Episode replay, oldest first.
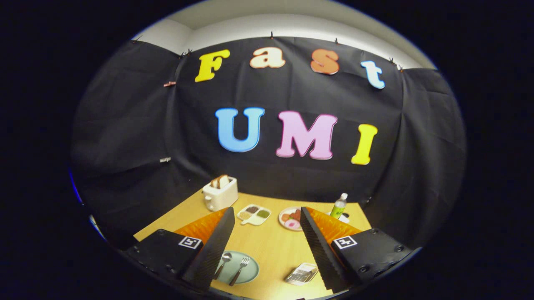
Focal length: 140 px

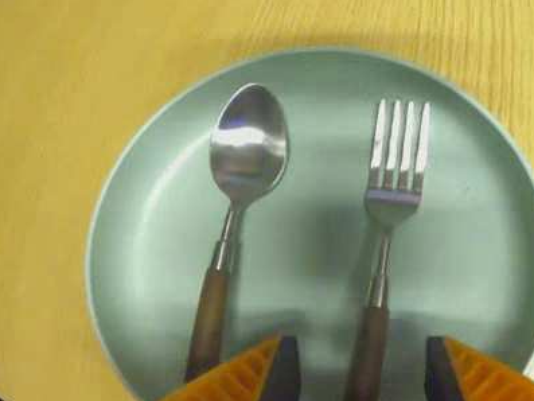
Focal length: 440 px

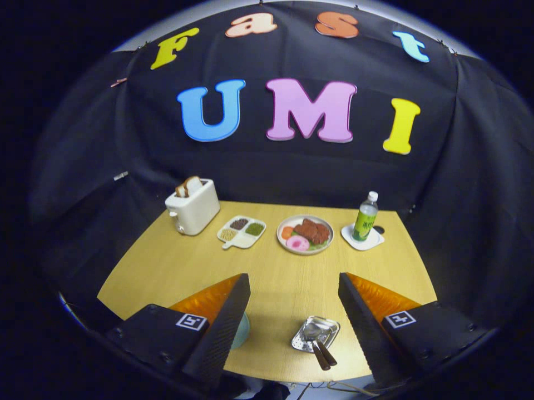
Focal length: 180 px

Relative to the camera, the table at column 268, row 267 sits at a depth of 52 cm.
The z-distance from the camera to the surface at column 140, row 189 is 97 cm.
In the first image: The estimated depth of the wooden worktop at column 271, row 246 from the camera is 47 cm.
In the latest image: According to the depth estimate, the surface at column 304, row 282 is 45 cm from the camera.
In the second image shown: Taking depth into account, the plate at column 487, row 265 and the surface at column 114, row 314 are 17 cm apart.
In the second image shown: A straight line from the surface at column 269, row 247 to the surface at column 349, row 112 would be 8 cm long.
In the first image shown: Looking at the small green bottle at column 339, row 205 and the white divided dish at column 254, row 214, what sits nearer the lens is the small green bottle.
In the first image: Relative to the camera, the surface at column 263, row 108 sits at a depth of 79 cm.
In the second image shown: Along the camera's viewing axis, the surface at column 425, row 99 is 19 cm out.
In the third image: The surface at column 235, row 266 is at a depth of 54 cm.
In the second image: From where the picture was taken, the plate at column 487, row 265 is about 17 cm away.
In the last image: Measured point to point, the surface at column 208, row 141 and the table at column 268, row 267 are 66 cm apart.
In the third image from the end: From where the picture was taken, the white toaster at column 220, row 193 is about 67 cm away.
